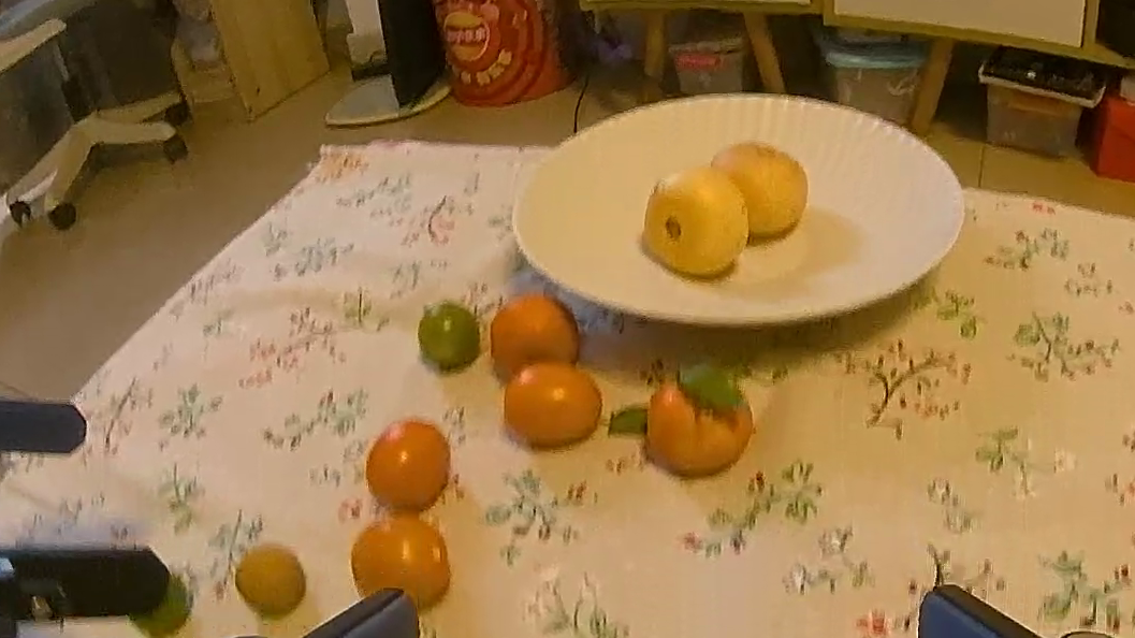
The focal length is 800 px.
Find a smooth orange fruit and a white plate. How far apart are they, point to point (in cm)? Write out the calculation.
Smooth orange fruit: at (409, 458), depth ≈ 28.6 cm
White plate: at (881, 220), depth ≈ 36.9 cm
Gap across the image ≈ 22.6 cm
Depth gap = 36.9 - 28.6 = 8.3 cm
Distance = √(gap across the image² + depth gap²) = √(22.6² + 8.3²) = 24.1 cm
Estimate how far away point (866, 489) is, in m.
0.278
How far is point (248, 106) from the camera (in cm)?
157.6
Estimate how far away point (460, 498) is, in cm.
30.0
